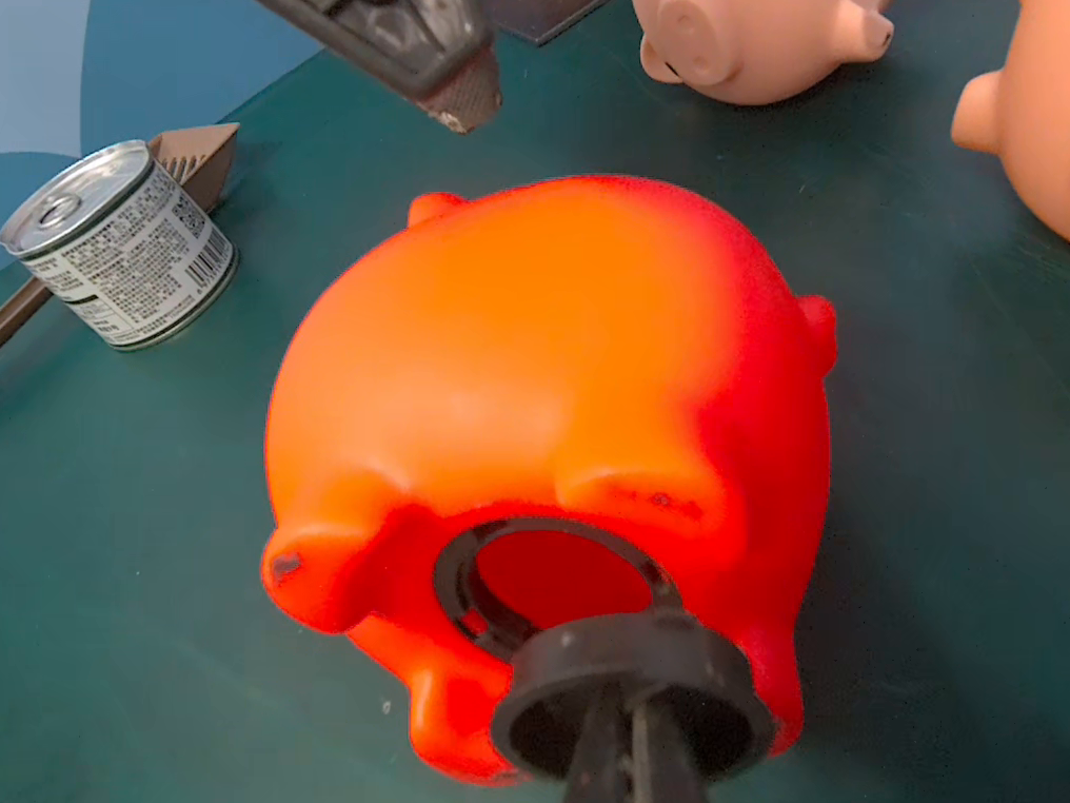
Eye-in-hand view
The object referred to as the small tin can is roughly 0.101 m long.
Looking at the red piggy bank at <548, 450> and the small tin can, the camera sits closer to the red piggy bank.
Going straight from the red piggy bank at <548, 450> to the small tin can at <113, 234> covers 0.322 m.
